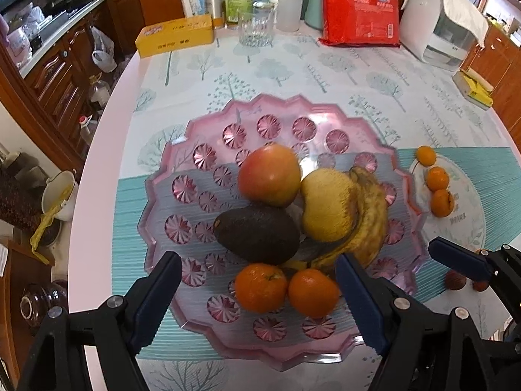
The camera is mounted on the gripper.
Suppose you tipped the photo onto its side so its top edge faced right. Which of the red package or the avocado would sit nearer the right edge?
the red package

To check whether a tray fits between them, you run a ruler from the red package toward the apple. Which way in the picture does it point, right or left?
left

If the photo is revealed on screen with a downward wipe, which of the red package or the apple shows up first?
the red package

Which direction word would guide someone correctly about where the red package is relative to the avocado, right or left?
right

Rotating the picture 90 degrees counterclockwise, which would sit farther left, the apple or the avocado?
the apple

